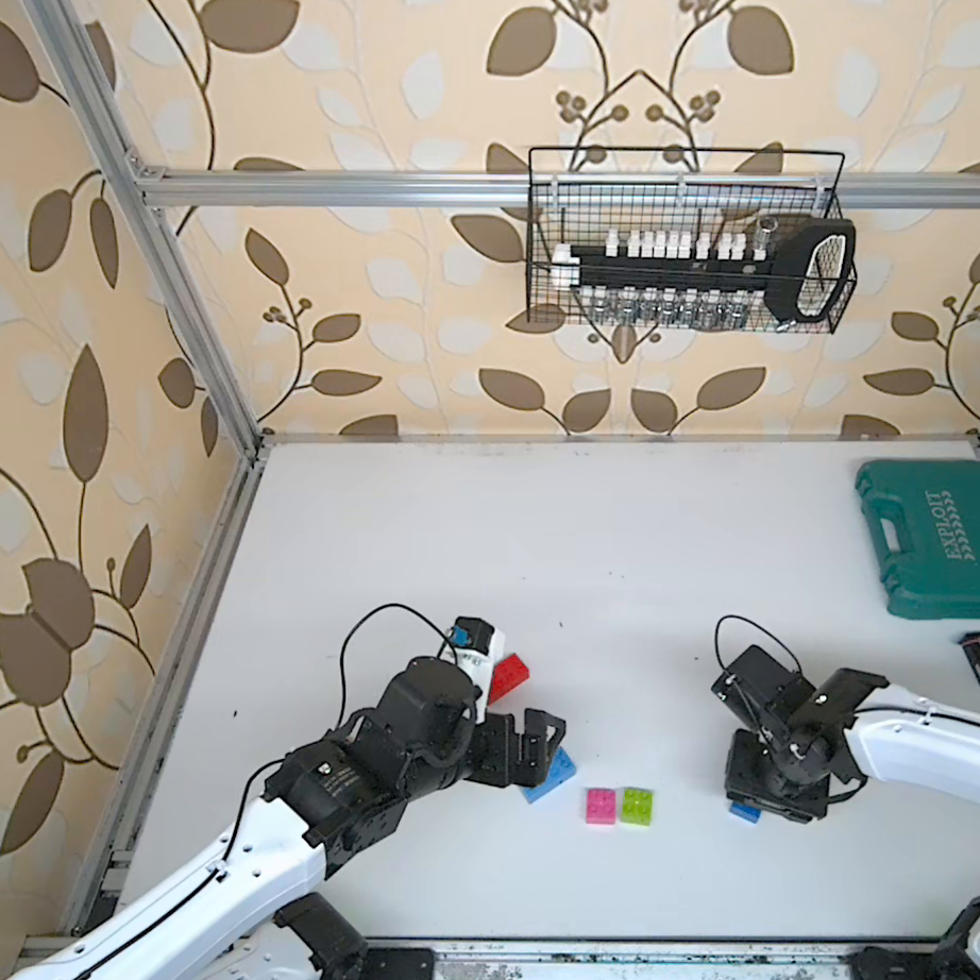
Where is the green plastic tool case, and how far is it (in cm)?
(949, 536), 104.4 cm
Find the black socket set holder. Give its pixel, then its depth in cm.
(795, 269), 84.8 cm
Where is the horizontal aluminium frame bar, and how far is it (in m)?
(139, 191), 0.934 m
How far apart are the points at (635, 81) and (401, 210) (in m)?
0.320
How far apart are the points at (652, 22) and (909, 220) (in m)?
0.404
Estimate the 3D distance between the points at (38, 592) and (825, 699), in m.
0.772
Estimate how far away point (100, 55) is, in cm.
84.2
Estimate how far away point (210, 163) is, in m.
0.934
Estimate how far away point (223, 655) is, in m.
1.018
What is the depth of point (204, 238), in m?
1.005
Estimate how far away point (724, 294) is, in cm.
86.9
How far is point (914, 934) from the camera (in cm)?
78.8
